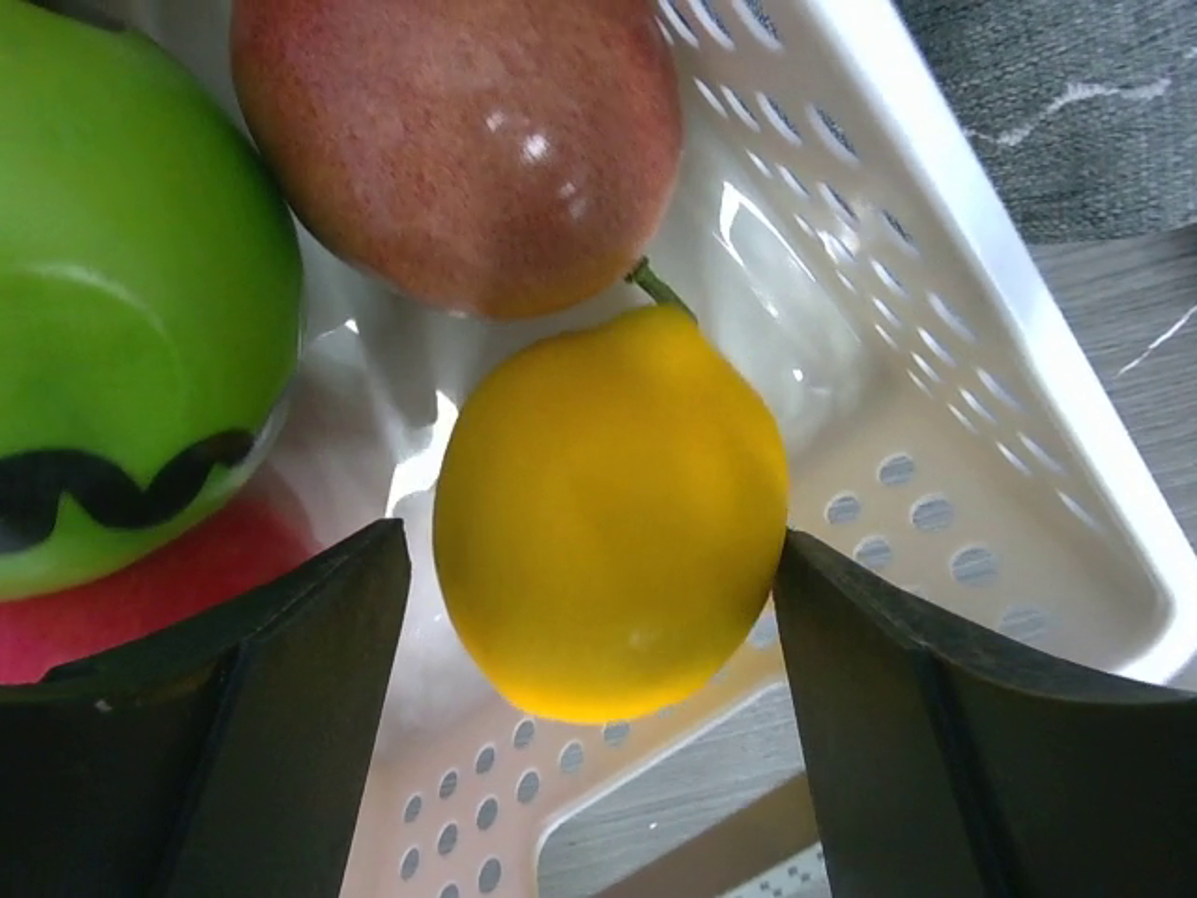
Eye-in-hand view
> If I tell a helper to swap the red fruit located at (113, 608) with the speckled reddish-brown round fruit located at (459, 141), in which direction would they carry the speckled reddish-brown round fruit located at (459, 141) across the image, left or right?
Left.
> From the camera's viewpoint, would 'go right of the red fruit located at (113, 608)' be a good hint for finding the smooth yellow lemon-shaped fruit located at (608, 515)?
Yes.
